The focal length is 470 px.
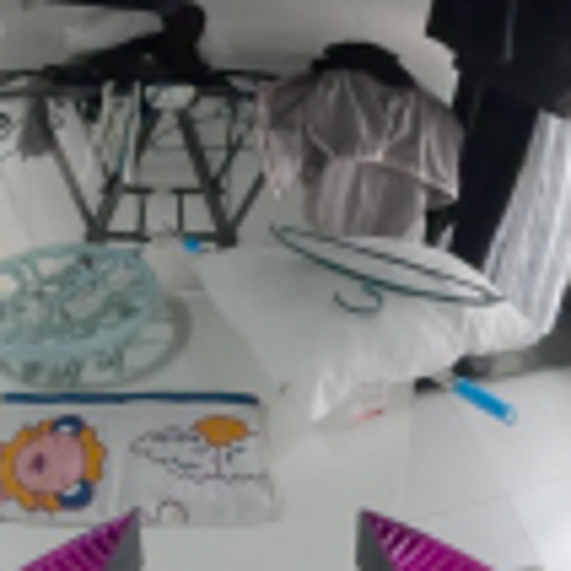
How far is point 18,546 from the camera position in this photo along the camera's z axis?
0.354 meters

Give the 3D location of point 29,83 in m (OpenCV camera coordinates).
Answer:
(-0.679, -0.578, 1.066)

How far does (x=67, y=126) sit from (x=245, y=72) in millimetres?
659

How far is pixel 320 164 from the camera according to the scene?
1.225 meters

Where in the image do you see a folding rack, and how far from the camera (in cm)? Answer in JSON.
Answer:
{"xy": [148, 131], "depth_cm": 114.8}

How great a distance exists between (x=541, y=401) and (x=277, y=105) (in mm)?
1878

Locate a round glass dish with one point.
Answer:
(61, 298)

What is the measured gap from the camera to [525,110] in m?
1.207

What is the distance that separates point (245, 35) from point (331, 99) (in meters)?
0.642

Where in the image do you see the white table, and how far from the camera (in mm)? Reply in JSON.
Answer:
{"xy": [298, 498], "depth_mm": 481}

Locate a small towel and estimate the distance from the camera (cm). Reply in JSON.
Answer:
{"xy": [110, 449], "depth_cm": 48.8}

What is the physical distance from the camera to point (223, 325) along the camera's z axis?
757 millimetres

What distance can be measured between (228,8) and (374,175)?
2.805 feet

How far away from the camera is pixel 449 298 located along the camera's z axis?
2.102 ft

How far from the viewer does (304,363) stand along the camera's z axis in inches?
21.59

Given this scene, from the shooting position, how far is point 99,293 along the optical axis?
69.5 centimetres

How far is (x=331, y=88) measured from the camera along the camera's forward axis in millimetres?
1162

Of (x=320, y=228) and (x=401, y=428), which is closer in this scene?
(x=401, y=428)

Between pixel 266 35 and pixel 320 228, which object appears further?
pixel 266 35

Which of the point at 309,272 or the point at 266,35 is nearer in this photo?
the point at 309,272

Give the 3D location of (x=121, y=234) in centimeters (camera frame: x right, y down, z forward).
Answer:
(-48.4, -16.1, 134.2)
